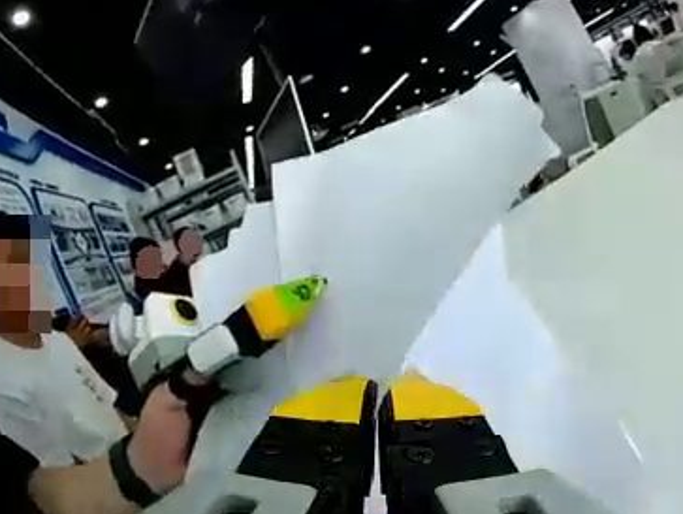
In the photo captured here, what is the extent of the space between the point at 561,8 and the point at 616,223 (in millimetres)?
6817

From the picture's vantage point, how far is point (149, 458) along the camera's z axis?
0.24 meters

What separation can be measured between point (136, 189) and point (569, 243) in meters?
5.40

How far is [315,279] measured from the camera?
0.758 ft

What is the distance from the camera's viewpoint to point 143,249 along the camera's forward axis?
2.26 meters

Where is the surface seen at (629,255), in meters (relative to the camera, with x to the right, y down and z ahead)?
(0.238, 0.007, 0.268)

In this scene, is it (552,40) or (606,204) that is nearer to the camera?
(606,204)

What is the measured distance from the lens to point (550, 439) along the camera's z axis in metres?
0.16

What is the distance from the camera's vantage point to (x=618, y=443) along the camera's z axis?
5.07 inches

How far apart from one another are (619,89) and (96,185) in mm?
4980

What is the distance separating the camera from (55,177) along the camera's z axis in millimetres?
2518

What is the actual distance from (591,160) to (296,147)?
0.58m

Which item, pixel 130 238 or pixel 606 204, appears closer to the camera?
pixel 606 204

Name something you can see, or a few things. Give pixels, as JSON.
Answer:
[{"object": "raised papers", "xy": [394, 213]}]

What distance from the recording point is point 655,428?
0.12 m

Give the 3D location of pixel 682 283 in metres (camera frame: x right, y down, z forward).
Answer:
(0.221, 0.027, 0.189)

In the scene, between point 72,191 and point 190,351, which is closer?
point 190,351

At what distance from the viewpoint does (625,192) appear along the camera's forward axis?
391 mm
